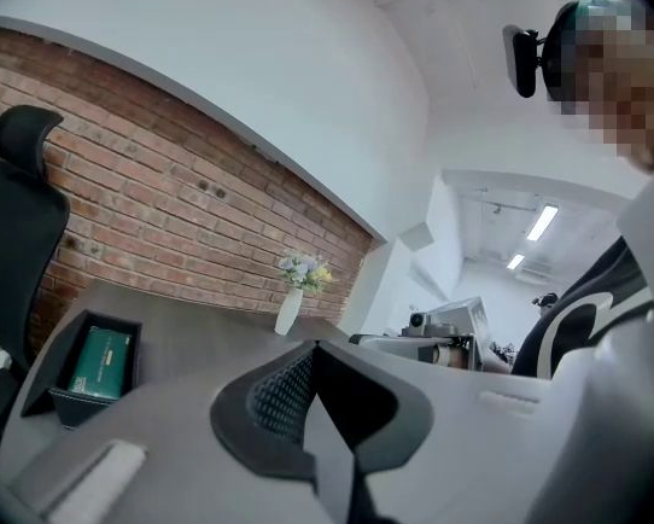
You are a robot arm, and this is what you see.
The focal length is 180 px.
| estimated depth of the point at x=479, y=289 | 3699mm |
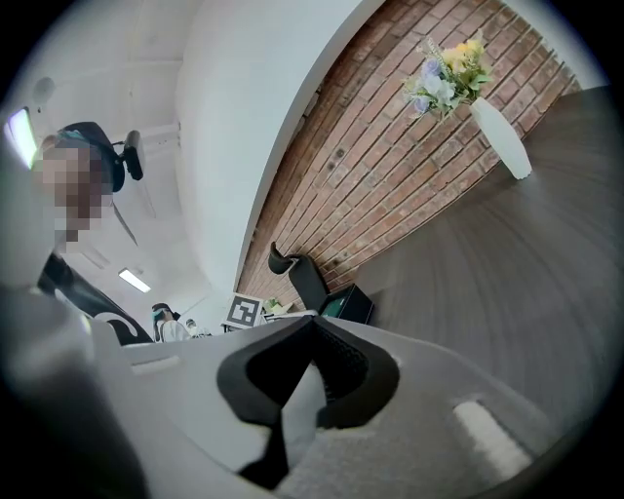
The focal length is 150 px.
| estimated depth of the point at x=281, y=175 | 726mm |
